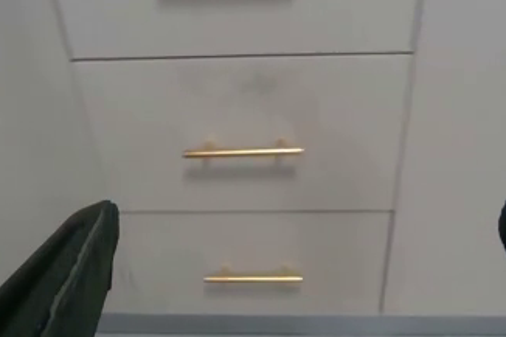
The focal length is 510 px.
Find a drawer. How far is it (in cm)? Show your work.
Location: (328, 2)
Endpoints: (59, 3), (415, 3)
Size in the image = 415 - 59 = 356 px
True size ~ 38.6 cm
Depth = focal length * true size / size in the image = 510 * 38.6 / 356 = 55.3 cm
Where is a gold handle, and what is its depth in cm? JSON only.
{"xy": [224, 275], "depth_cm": 78.7}
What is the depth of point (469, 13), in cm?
54.1
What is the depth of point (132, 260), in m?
0.781
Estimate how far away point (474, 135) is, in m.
0.626
